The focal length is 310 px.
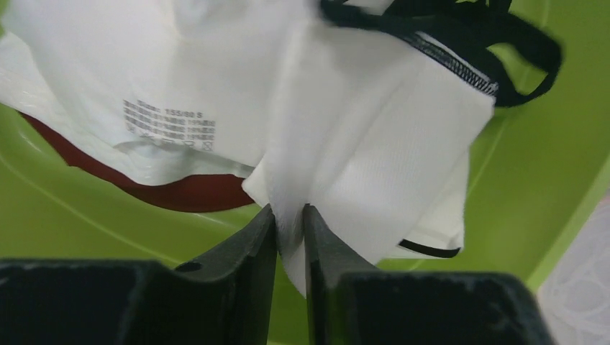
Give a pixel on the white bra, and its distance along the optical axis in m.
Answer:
(360, 129), 0.150 m

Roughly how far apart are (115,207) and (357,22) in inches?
7.15

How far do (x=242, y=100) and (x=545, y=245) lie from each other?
16.9 cm

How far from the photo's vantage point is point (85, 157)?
186 mm

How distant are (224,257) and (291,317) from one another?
0.383ft

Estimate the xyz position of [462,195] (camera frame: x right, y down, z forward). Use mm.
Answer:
(96, 13, 188)

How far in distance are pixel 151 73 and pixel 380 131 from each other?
0.105 meters

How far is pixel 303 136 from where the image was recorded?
0.460ft

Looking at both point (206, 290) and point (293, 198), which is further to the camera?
point (293, 198)

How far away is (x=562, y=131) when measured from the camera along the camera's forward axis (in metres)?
0.166

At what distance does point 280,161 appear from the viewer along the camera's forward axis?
138 mm

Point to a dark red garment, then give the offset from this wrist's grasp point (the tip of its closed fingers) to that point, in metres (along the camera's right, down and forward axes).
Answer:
(180, 194), offset (-0.072, -0.005, 0.046)

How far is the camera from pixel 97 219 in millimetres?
191

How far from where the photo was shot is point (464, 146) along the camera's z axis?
17.0 cm

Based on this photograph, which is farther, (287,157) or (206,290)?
(287,157)

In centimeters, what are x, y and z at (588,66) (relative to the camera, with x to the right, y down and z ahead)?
(14.9, -5.7, 16.1)

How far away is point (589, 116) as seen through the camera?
0.156 metres

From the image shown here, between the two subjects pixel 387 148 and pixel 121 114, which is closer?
pixel 121 114

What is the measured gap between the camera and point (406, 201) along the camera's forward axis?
0.171 m
